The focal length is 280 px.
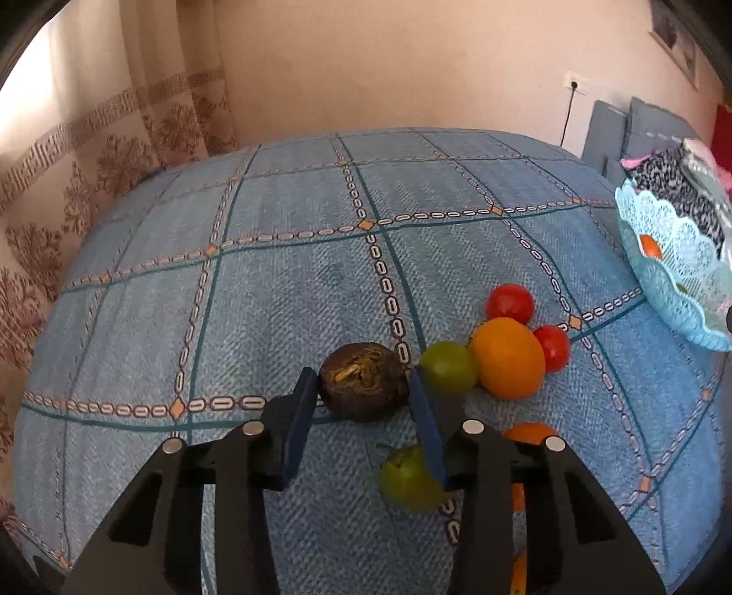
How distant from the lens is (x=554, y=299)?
16.5 cm

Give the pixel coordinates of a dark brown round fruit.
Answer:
(363, 382)

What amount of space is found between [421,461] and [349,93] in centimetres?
109.3

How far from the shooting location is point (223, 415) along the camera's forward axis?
118 mm

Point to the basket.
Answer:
[677, 275]

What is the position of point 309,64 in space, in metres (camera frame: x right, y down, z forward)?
(-0.187, -0.827, 0.703)

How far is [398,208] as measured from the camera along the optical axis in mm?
230

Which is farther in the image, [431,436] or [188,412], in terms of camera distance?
[188,412]

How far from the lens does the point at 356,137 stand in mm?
369

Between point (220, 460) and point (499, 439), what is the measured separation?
0.08m

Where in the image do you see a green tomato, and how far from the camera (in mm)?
(407,478), 88 mm

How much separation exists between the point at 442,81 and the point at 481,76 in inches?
6.95

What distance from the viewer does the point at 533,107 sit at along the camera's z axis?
86.4cm

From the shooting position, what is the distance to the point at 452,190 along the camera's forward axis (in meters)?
0.25

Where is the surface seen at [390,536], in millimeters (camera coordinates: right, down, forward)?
(12, 100, 89)

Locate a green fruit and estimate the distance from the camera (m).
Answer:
[449,369], 0.116 m

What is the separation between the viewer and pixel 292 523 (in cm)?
9.1

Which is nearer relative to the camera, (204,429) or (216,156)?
(204,429)

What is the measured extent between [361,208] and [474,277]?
0.11 m

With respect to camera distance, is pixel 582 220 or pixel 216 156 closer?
pixel 582 220

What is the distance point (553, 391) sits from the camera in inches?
4.95
